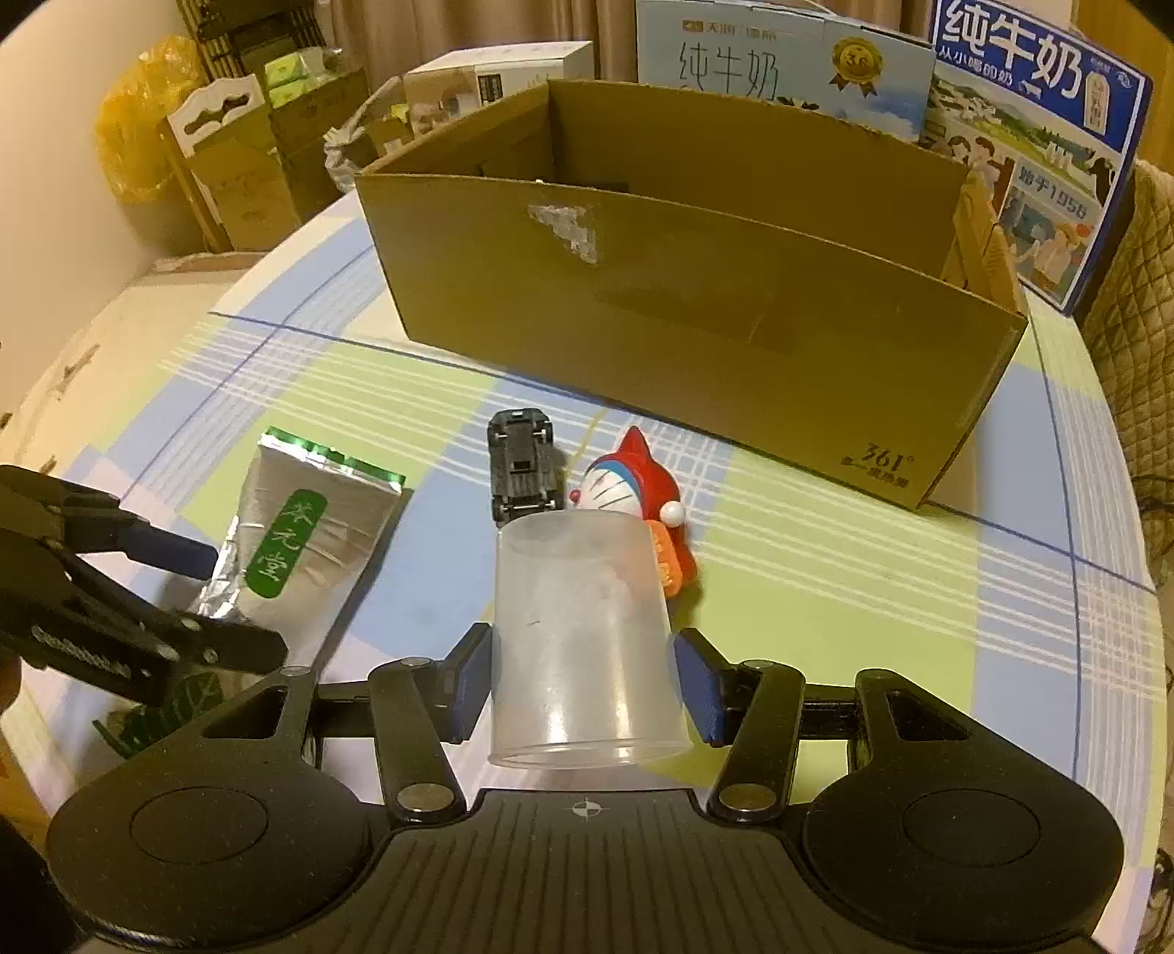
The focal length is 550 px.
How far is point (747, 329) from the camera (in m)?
0.219
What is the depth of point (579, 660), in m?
0.123
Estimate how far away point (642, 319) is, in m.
0.243
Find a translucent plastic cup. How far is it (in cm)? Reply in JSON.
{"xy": [585, 671], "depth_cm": 12.2}
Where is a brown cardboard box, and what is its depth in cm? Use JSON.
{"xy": [263, 166], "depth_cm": 85.1}
